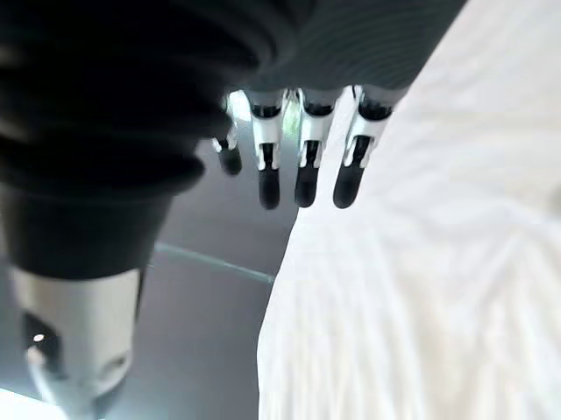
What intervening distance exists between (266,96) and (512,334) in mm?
215

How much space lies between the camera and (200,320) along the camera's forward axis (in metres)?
1.12

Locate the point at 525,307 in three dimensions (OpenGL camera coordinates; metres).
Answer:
(0.167, -0.055, -0.178)

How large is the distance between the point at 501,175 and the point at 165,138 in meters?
0.26

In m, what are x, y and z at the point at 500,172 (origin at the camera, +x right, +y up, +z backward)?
(0.187, 0.041, -0.222)

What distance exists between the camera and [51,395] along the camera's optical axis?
0.362ft

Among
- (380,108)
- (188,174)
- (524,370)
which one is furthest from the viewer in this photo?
(524,370)

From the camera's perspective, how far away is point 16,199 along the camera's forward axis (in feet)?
0.21

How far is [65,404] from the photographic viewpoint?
0.380 ft

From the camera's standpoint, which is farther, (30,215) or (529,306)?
(529,306)

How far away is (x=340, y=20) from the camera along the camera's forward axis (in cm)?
6.5

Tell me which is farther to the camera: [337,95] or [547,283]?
[547,283]

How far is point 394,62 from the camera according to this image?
82 millimetres

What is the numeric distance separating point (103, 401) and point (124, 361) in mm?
29

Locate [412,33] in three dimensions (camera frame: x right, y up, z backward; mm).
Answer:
(38, 49, -72)

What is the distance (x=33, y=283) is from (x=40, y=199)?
0.04 metres

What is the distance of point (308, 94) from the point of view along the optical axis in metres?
0.12

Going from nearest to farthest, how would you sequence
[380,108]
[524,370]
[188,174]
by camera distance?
[188,174] < [380,108] < [524,370]

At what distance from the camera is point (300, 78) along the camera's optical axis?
0.09m

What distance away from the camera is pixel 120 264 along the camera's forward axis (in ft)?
0.28

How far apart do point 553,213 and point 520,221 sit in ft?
0.07

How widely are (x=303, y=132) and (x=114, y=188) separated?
116 mm

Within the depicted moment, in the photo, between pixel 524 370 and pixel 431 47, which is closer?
pixel 431 47
